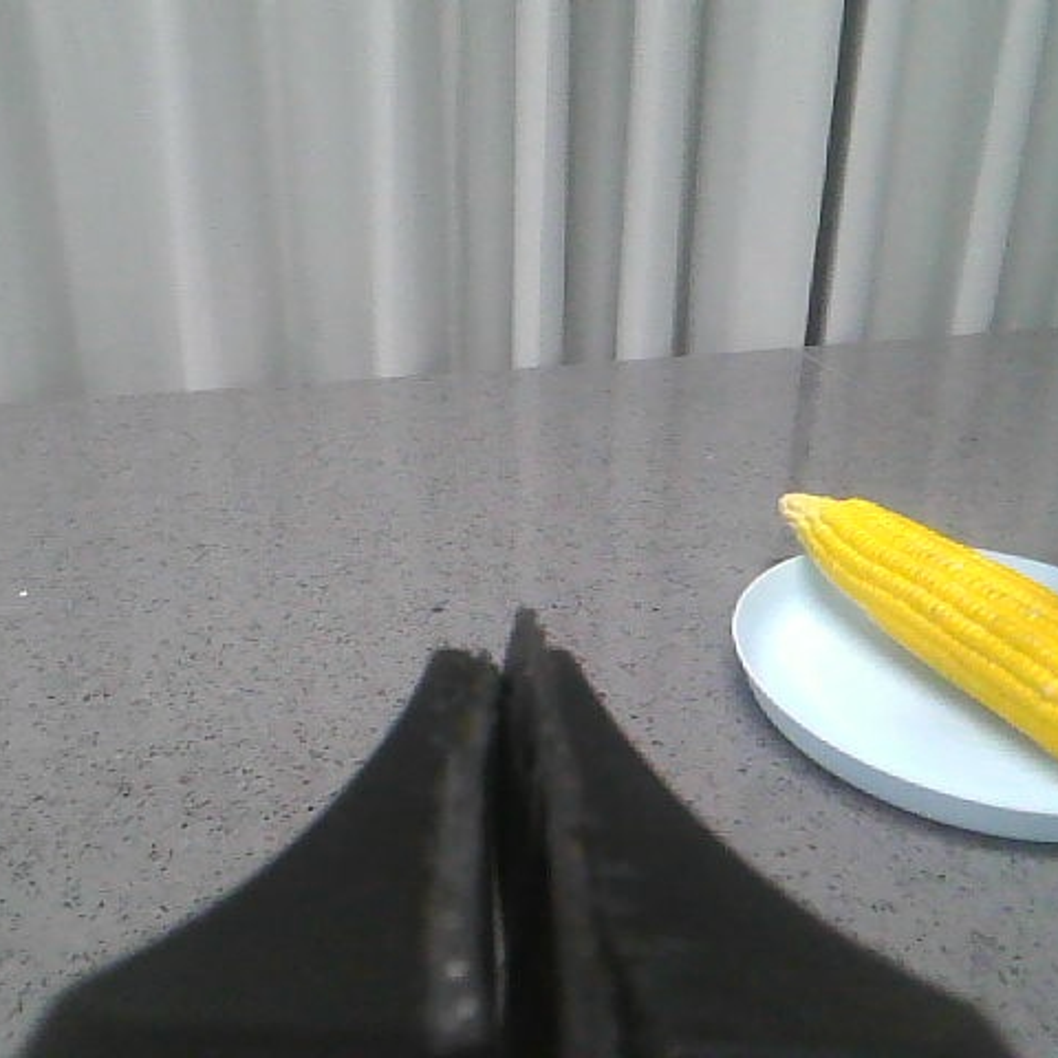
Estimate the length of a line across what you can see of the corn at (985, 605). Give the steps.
Real size ≈ 4.9 cm
Endpoints: (944, 674), (1008, 567)
Apparent size = sqrt((1008 - 944)^2 + (674 - 567)^2) = 125 px
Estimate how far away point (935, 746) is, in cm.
39.0
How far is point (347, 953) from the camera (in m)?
0.063
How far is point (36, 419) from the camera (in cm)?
71.1
